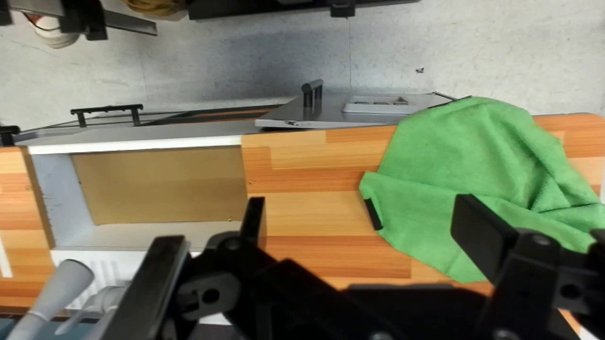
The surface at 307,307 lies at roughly 0.080 metres from the camera.
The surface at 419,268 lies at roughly 0.455 metres from the camera.
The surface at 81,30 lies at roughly 0.364 metres from the camera.
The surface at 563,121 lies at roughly 0.379 metres from the camera.
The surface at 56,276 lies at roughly 0.531 metres from the camera.
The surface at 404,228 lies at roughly 0.428 metres from the camera.
